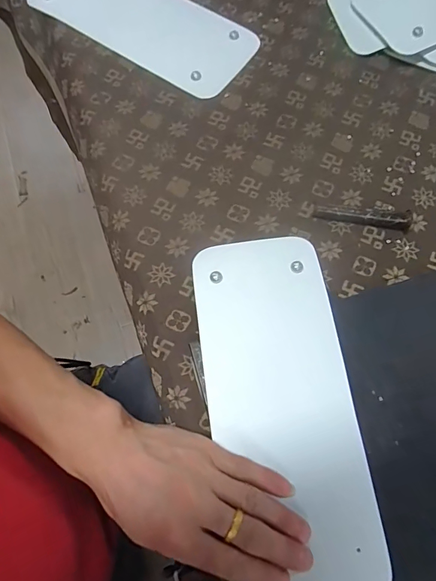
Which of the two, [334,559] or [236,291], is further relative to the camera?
[236,291]

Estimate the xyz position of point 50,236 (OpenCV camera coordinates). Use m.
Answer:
(-0.525, -0.170, 1.212)

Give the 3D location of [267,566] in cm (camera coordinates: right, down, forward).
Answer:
(3.5, 19.5, 27.4)

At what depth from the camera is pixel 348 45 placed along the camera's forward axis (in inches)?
18.59

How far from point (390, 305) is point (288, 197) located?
147 millimetres

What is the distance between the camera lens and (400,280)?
371 mm

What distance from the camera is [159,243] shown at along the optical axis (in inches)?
15.27

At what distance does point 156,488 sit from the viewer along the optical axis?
0.912 ft

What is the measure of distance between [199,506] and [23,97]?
1.517 metres

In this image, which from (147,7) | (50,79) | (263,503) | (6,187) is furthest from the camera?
(6,187)

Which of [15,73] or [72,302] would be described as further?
[15,73]

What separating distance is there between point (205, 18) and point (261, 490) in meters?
0.529

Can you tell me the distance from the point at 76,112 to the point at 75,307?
2.520 ft

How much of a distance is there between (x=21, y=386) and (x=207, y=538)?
177 mm

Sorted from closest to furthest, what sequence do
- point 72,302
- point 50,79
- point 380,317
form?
point 380,317, point 50,79, point 72,302

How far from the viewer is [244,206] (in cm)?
40.3

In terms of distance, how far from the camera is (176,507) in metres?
0.272

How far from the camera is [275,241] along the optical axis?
15.17 inches

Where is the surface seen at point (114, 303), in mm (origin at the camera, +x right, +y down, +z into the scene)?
(-308, 40, 1150)

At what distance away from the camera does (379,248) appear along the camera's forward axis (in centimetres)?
38.4

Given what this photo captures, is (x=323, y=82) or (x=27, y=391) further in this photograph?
(x=323, y=82)

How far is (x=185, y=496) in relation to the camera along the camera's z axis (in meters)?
0.275

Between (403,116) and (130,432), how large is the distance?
43.4 centimetres
